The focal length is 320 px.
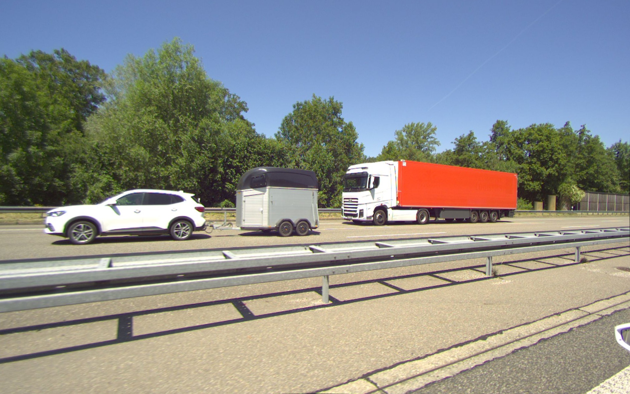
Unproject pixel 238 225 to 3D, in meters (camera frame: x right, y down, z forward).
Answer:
(-2.92, 0.90, 11.88)

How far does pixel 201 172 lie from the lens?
23.4 metres

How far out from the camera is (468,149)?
172 ft

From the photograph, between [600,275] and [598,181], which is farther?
[598,181]

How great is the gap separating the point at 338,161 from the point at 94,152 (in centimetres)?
1895

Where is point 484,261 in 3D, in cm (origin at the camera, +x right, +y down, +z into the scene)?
(346, 123, 670)

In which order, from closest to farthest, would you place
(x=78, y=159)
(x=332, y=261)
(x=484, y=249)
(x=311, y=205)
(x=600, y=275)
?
(x=332, y=261) < (x=484, y=249) < (x=600, y=275) < (x=311, y=205) < (x=78, y=159)

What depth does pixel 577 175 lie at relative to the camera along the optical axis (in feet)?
191

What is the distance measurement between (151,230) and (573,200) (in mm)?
63631

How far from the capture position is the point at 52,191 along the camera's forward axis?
65.2 feet

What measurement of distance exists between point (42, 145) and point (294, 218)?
54.6ft

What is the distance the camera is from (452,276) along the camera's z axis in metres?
6.20

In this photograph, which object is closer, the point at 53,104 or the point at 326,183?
the point at 326,183

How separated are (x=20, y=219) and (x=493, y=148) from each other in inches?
2199

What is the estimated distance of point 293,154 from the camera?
93.6ft

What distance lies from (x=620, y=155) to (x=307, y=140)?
72509mm

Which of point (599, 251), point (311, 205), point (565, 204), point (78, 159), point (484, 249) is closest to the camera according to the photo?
point (484, 249)

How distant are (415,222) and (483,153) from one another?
123ft

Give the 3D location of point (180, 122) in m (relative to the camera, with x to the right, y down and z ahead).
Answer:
(-9.33, -5.03, 22.02)

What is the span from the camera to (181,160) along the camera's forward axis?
21.8 meters

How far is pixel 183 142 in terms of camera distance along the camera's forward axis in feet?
70.1

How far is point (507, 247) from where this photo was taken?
6.40 m

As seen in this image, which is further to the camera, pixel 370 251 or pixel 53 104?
pixel 53 104
